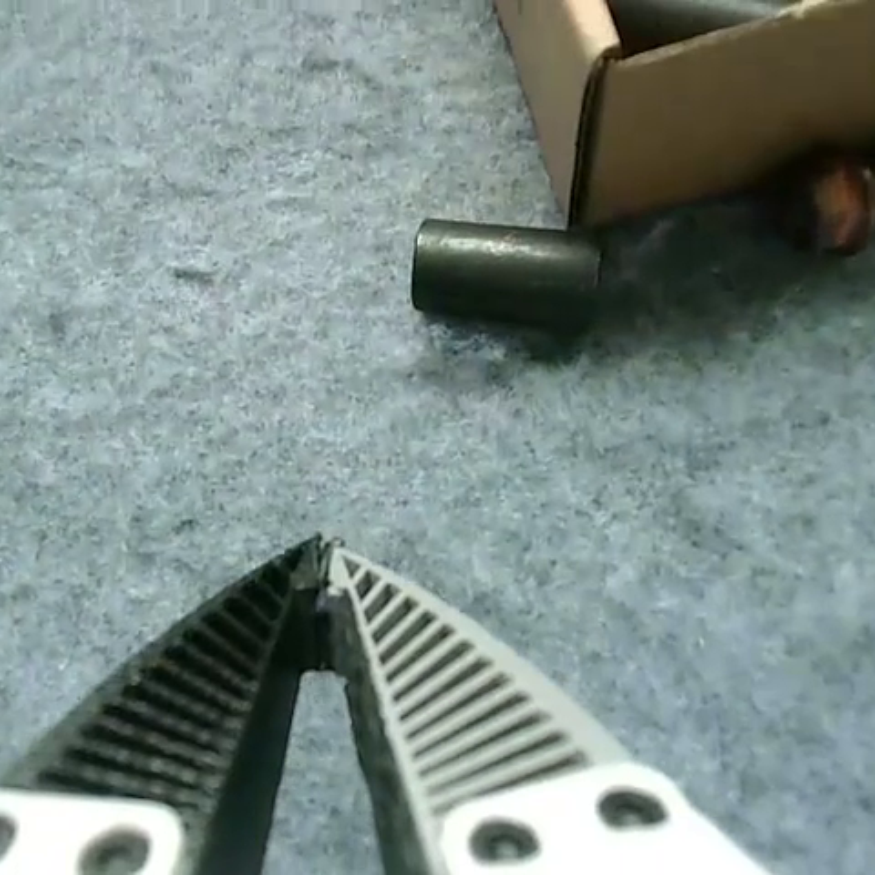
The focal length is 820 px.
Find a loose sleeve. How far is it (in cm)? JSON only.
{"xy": [504, 274], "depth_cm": 15.1}
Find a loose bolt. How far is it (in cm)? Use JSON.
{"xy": [828, 203], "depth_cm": 14.4}
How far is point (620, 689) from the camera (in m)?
0.142
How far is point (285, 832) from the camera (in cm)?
14.6
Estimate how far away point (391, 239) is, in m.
0.173
